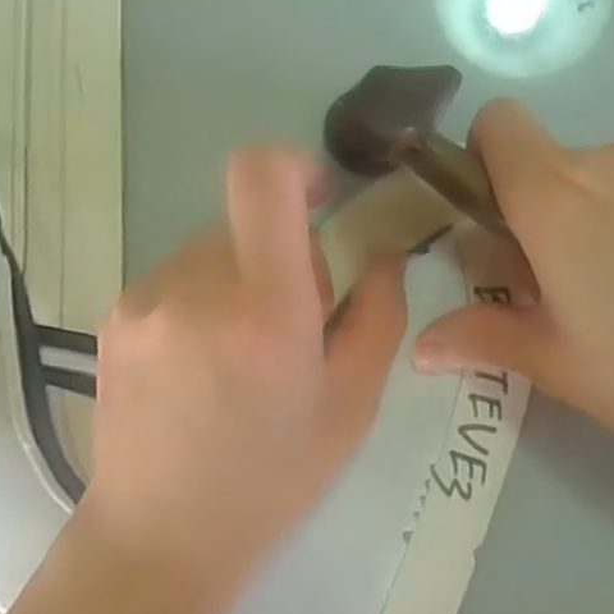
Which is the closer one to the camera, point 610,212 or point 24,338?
point 610,212

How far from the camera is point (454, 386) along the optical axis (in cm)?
25.1

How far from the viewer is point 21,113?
269 mm

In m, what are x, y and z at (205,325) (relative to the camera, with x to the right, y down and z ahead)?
(-0.025, 0.004, 0.190)

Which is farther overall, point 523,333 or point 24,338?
point 24,338

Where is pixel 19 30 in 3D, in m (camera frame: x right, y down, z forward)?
(-0.106, -0.103, 0.269)

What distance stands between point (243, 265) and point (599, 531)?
0.512 feet

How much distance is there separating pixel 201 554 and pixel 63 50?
181 mm

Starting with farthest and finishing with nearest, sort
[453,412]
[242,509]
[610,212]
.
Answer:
[453,412]
[242,509]
[610,212]

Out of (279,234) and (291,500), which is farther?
(291,500)

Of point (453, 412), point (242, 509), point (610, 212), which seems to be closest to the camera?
point (610, 212)

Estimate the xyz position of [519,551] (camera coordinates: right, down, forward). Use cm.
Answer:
(7.2, 8.1, 25.6)

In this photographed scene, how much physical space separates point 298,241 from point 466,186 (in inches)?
2.13

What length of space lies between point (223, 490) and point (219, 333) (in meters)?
0.043

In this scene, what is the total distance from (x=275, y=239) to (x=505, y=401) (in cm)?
10.7

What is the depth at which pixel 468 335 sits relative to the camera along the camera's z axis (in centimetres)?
23.2

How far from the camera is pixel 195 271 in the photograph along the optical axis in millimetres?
194

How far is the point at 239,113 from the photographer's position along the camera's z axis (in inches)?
10.74

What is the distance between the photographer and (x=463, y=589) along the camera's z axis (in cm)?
25.4

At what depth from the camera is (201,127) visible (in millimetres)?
271

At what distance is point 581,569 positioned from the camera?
0.254 meters

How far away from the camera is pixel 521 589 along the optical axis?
256mm
